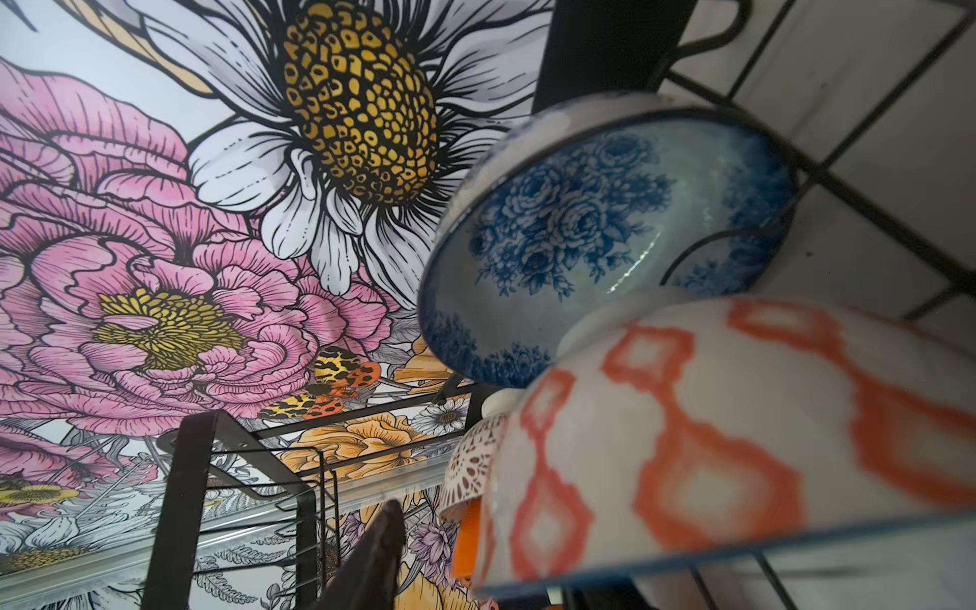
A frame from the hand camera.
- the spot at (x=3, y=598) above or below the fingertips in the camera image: Below.
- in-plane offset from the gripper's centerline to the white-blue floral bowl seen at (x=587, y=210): Right: 4.9 centimetres and up: 6.2 centimetres.
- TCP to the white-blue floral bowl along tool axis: 8.9 centimetres.
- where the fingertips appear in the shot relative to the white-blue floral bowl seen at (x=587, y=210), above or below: Below.
